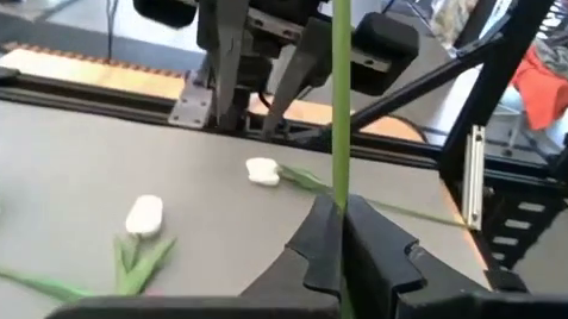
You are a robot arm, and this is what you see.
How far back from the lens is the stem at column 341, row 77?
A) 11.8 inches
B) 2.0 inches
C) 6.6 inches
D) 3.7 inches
D
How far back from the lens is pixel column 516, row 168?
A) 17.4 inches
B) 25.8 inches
B
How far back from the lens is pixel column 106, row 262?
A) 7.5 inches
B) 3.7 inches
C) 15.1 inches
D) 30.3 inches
C
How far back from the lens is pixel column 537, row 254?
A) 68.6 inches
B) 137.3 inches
A
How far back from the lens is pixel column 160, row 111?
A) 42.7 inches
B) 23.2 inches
B
